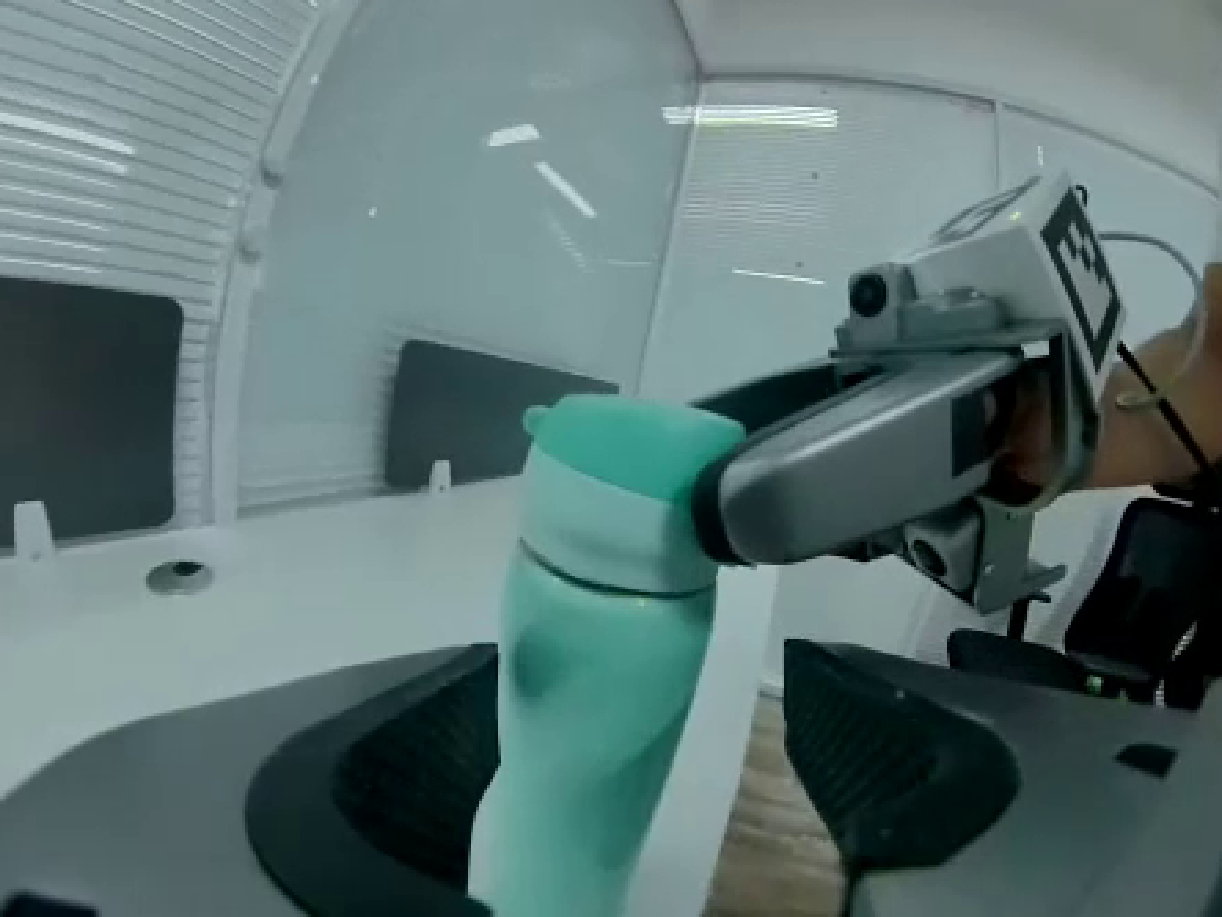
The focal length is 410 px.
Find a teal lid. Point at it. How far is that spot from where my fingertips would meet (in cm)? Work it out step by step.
Where the fingertips would meet: at (677, 640), depth ≈ 11.0 cm
Teal lid: at (642, 447), depth ≈ 8.9 cm
Ahead = object depth - fingertip depth = 8.9 - 11.0 = -2.1 cm
Right of the fingertips ≈ -0.9 cm
Down from the fingertips ≈ -5.4 cm
Straight-line distance = sqrt(ahead^2 + right^2 + down^2) = sqrt((-2.1)^2 + (-0.9)^2 + (-5.4)^2) = 5.9 cm
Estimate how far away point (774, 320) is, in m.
1.38
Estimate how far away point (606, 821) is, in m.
0.10
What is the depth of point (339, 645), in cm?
26.9
